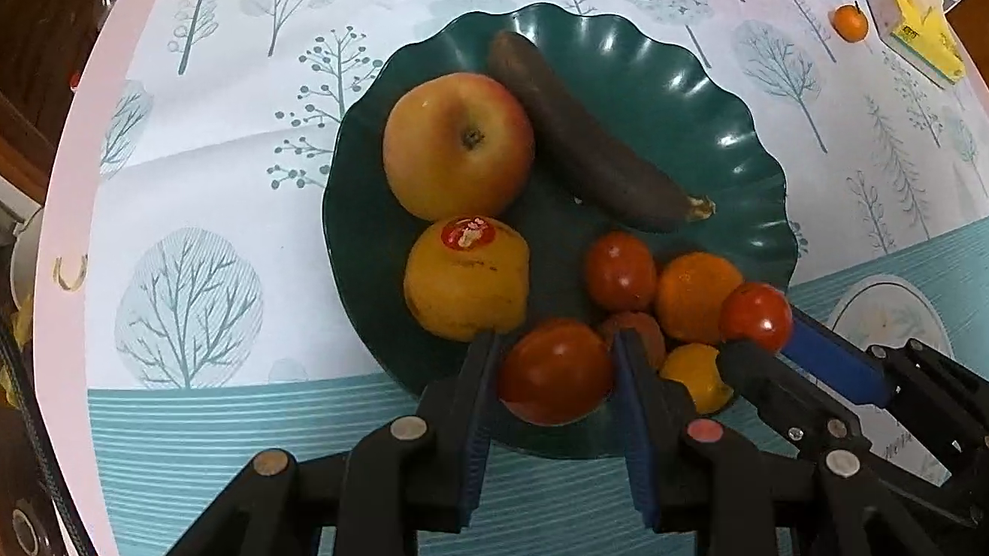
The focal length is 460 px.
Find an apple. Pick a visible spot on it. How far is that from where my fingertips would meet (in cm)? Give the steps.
Where the fingertips would meet: pixel (548, 347), depth ≈ 13.1 cm
Apple: pixel (458, 136), depth ≈ 17.8 cm
Ahead = object depth − fingertip depth = 17.8 − 13.1 = 4.7 cm
Right of the fingertips ≈ -3.6 cm
Down from the fingertips ≈ -7.1 cm
Straight-line distance = √(ahead² + right² + down²) = √(4.7² + (-3.6)² + (-7.1)²) = 9.2 cm
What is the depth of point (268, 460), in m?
0.064
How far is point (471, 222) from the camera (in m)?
0.174
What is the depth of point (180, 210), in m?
0.192
